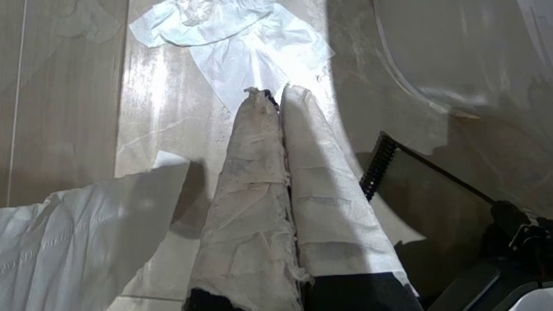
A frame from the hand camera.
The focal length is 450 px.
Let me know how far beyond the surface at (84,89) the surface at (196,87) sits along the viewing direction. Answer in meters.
Roughly 0.141 m.
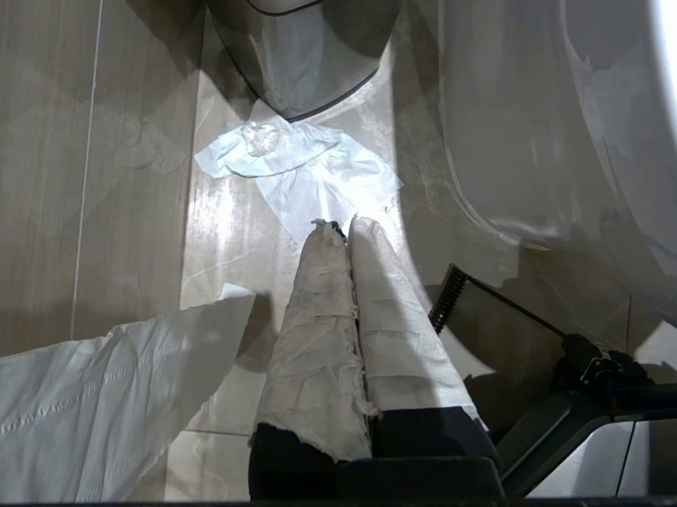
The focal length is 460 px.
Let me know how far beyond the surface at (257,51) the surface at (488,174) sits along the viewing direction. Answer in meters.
Roughly 0.132 m.
